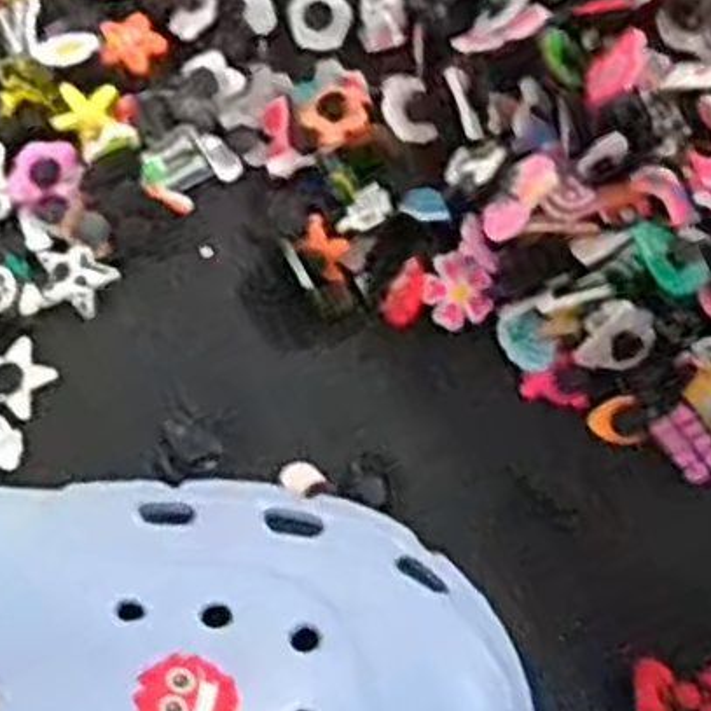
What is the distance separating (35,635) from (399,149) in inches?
8.14

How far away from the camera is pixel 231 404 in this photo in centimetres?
40.3

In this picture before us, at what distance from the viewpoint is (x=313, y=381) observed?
1.326ft

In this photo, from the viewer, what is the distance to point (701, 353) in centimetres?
39.1

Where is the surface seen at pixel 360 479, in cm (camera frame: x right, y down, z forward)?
(0.2, 4.2, 39.3)

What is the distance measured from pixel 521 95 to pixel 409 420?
127 millimetres

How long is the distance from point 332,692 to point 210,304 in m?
0.166

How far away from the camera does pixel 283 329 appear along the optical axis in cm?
41.2

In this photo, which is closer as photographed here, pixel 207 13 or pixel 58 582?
pixel 58 582

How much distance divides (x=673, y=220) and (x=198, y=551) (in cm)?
19.2

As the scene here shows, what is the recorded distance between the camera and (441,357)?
1.322 ft

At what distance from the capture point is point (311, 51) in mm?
453

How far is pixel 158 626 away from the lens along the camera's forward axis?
0.304 m

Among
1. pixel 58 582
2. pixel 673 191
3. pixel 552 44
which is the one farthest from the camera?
pixel 552 44

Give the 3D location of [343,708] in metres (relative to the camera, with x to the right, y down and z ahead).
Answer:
(-0.003, 0.089, 0.294)

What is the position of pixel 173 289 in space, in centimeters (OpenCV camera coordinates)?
(-6.4, -2.4, 42.0)

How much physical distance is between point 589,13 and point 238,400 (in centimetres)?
20.0

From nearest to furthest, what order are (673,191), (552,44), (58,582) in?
1. (58,582)
2. (673,191)
3. (552,44)

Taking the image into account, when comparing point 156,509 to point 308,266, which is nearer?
point 156,509

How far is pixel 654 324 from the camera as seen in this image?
389mm

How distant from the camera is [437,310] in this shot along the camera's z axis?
400 millimetres

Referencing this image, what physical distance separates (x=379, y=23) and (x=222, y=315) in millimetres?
130

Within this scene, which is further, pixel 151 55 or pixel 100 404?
pixel 151 55
